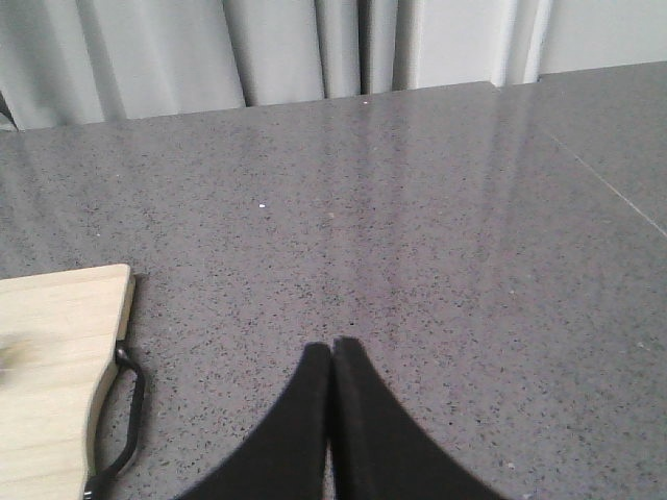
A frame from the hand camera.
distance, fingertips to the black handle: 22.9 centimetres
